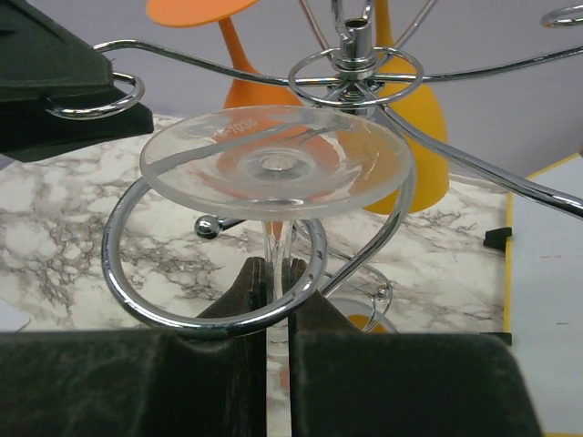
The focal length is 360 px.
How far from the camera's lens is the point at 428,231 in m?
0.50

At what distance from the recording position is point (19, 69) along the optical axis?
123 mm

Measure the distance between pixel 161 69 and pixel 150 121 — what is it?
0.59m

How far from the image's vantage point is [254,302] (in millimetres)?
99

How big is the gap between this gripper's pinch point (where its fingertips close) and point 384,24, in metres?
0.16

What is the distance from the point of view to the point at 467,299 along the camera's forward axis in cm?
42.8

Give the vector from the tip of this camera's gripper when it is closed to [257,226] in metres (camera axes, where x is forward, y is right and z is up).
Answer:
(0.382, -0.049, 0.012)

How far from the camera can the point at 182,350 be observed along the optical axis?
0.136 feet

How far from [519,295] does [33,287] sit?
0.61 metres

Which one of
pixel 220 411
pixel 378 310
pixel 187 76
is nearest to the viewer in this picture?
pixel 220 411

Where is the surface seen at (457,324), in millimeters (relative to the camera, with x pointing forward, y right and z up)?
(408, 188, -119)

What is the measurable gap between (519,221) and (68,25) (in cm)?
86.8

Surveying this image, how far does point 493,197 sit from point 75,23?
2.696ft

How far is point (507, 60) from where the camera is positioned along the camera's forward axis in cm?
44.3

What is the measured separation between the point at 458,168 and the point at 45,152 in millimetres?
564

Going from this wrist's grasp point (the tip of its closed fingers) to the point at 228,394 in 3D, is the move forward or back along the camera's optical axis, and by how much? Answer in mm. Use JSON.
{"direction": "back", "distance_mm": 90}

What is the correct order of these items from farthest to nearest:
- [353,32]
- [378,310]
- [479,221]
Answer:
[479,221] → [378,310] → [353,32]

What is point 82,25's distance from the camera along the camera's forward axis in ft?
2.24

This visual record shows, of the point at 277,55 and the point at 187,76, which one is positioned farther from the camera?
the point at 187,76

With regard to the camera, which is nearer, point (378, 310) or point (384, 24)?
point (384, 24)

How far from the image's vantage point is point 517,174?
0.55 metres

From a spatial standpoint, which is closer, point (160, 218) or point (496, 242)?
point (496, 242)

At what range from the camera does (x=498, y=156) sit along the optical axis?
540 millimetres

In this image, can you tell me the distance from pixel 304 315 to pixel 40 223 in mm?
625

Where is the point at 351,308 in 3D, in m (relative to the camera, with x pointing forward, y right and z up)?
(0.409, 0.065, -0.100)

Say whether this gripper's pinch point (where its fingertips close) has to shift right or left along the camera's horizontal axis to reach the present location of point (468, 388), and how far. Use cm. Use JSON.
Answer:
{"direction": "right", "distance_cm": 2.1}

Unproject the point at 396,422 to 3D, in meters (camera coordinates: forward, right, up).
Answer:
(0.029, 0.008, -0.016)
